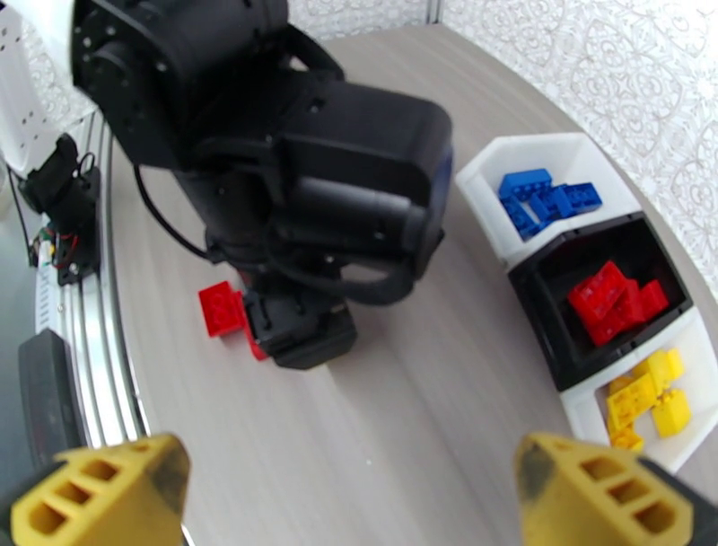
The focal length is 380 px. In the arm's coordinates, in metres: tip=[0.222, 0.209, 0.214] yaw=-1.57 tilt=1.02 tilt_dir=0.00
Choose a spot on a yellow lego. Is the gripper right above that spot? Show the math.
Yellow lego: pixel (636, 397)
Spot straight below the gripper: (359, 474)
Error right in the image ≈ 0.255 m
Error up in the image ≈ 0.029 m
Image right, in the arm's axes = (cos(yaw), sin(yaw)) = (cos(-1.57), sin(-1.57)) = (0.001, -1.000)
Image up, in the arm's axes = (-sin(yaw), cos(yaw)) = (1.000, 0.001)
Move = error right × image right + error up × image up = 0.255 × (0.001, -1.000) + 0.029 × (1.000, 0.001) = (0.029, -0.255) m
Target = tip + move = (0.222, 0.209) + (0.029, -0.255) = (0.251, -0.046) m
Length of the move = √(0.029² + (-0.255)²) = 0.257 m
Lined up (within 0.02 m)? 0.257 ≥ 0.02, so no
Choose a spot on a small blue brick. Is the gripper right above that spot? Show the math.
Small blue brick: pixel (520, 184)
Spot straight below the gripper: (359, 474)
Error right in the image ≈ 0.180 m
Error up in the image ≈ 0.273 m
Image right, in the arm's axes = (cos(yaw), sin(yaw)) = (cos(-1.57), sin(-1.57)) = (0.001, -1.000)
Image up, in the arm's axes = (-sin(yaw), cos(yaw)) = (1.000, 0.001)
Move = error right × image right + error up × image up = 0.180 × (0.001, -1.000) + 0.273 × (1.000, 0.001) = (0.273, -0.180) m
Target = tip + move = (0.222, 0.209) + (0.273, -0.180) = (0.495, 0.029) m
Length of the move = √(0.273² + (-0.180)²) = 0.327 m
Lined up (within 0.02 m)? 0.327 ≥ 0.02, so no
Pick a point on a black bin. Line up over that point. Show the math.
Black bin: pixel (562, 260)
Spot straight below the gripper: (359, 474)
Error right in the image ≈ 0.197 m
Error up in the image ≈ 0.172 m
Image right, in the arm's axes = (cos(yaw), sin(yaw)) = (cos(-1.57), sin(-1.57)) = (0.001, -1.000)
Image up, in the arm's axes = (-sin(yaw), cos(yaw)) = (1.000, 0.001)
Move = error right × image right + error up × image up = 0.197 × (0.001, -1.000) + 0.172 × (1.000, 0.001) = (0.172, -0.197) m
Target = tip + move = (0.222, 0.209) + (0.172, -0.197) = (0.394, 0.012) m
Length of the move = √(0.172² + (-0.197)²) = 0.262 m
Lined up to begin with (within 0.02 m)? 0.262 ≥ 0.02, so no
